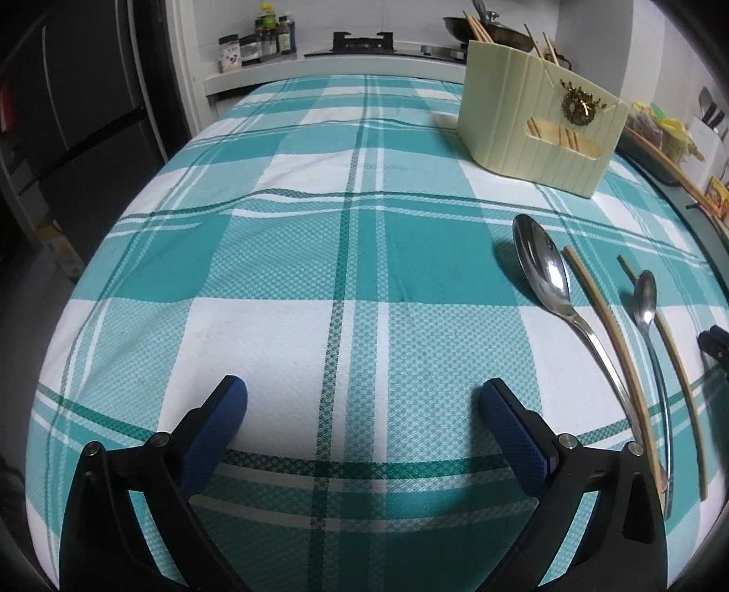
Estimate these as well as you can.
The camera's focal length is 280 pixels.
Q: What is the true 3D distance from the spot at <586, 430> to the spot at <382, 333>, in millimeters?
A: Estimated: 116 mm.
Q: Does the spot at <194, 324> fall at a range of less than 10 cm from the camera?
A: No
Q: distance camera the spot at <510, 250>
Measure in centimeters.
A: About 16.3 cm from the camera.
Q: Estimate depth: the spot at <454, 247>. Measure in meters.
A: It's 0.162 m away.
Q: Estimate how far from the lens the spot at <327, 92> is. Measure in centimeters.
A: It's about 40.5 cm away.
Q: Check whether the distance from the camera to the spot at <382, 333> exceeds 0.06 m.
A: Yes
